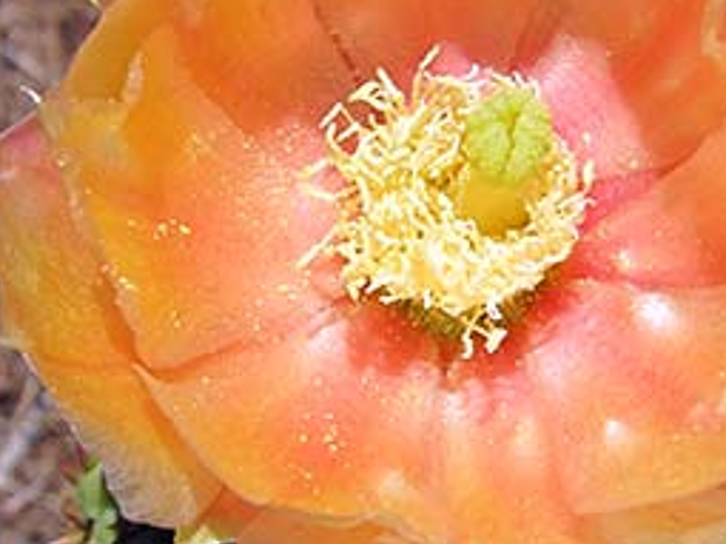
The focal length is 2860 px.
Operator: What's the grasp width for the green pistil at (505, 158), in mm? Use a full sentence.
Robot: Measured across, the green pistil at (505, 158) comes to 7 mm.
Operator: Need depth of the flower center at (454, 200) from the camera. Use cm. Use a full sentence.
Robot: In this image, the depth of the flower center at (454, 200) is roughly 25 cm.
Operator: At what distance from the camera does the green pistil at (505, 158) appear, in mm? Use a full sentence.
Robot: The range from the camera to the green pistil at (505, 158) is 236 mm.
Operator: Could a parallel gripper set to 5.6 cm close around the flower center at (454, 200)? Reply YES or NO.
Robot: YES.
